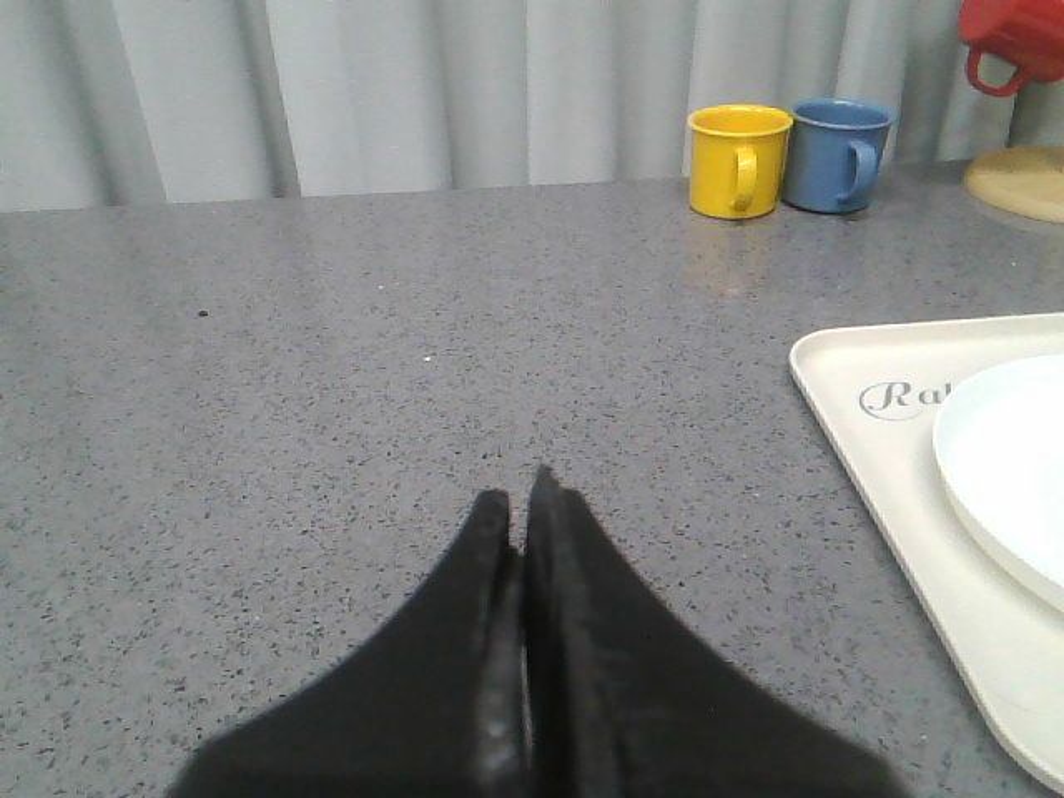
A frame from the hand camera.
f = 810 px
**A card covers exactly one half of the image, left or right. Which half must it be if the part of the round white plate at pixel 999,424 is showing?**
left

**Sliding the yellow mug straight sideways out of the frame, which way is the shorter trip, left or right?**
right

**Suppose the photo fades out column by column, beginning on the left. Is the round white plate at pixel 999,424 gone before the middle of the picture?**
no

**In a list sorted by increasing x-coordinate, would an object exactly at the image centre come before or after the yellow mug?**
before

